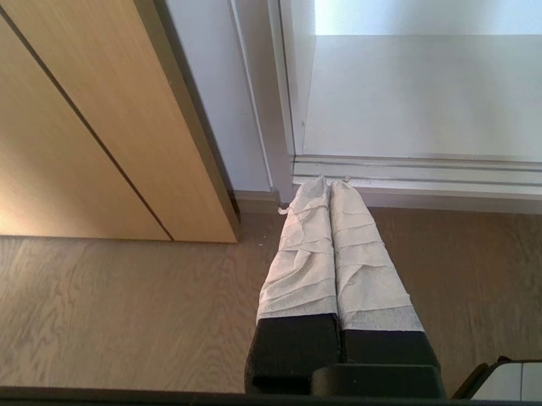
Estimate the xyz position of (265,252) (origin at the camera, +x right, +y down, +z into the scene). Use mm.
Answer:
(-11, 113, 826)

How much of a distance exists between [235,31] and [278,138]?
0.233 metres

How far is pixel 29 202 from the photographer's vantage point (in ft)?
2.526

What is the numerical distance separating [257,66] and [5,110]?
0.374 m

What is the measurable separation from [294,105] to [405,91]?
15.86 inches

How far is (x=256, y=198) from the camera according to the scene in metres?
0.852

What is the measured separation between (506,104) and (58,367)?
46.50 inches

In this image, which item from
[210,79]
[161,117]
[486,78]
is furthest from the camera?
[486,78]

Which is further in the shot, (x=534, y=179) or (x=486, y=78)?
(x=486, y=78)

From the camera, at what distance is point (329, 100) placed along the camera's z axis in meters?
0.978

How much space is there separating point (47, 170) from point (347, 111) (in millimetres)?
680

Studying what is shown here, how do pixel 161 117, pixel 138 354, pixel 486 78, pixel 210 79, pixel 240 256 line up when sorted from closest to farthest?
pixel 161 117
pixel 210 79
pixel 138 354
pixel 240 256
pixel 486 78

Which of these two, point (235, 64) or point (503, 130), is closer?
point (235, 64)

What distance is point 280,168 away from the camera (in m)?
0.786

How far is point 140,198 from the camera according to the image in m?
0.716

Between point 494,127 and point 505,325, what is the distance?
465 mm

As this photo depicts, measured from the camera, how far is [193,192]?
678 millimetres

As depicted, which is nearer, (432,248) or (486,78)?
(432,248)

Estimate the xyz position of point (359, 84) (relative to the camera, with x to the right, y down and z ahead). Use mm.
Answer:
(246, -324, 998)

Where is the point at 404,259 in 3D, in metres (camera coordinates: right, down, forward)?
(0.290, 0.123, 0.775)

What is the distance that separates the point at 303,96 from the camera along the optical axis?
0.844m

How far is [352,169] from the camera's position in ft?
2.761

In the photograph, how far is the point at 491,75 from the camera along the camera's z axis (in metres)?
0.956
